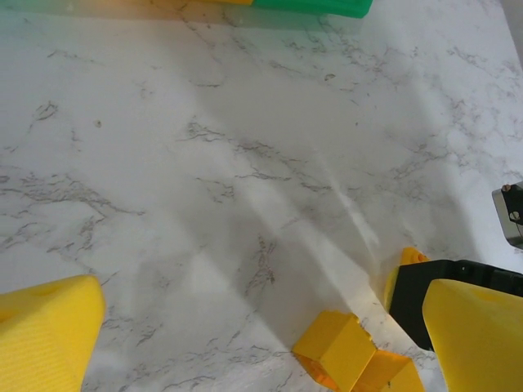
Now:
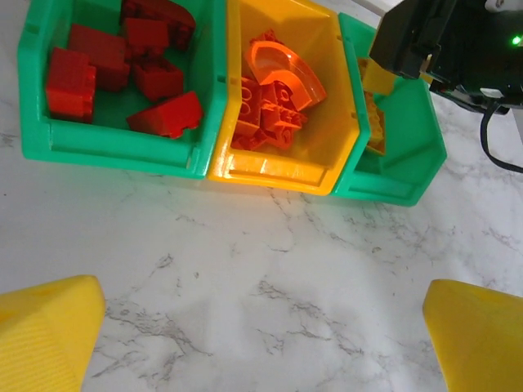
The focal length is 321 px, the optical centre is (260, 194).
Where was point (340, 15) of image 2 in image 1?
out of view
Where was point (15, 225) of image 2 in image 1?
out of view
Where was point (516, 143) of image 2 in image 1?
out of view
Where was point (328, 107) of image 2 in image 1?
out of view
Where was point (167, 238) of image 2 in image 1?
[40, 81]
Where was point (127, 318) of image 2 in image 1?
[9, 186]
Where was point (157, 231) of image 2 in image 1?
[22, 73]
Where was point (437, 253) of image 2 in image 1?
[400, 77]
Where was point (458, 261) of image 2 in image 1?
[423, 84]
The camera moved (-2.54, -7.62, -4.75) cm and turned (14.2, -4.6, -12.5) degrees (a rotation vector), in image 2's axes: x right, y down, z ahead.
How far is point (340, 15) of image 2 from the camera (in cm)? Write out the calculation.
In image 1: out of view, so can't triangulate
Estimated depth ≈ 32.1 cm
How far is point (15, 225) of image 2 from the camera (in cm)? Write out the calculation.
In image 1: out of view, so can't triangulate
Estimated depth ≈ 21.0 cm
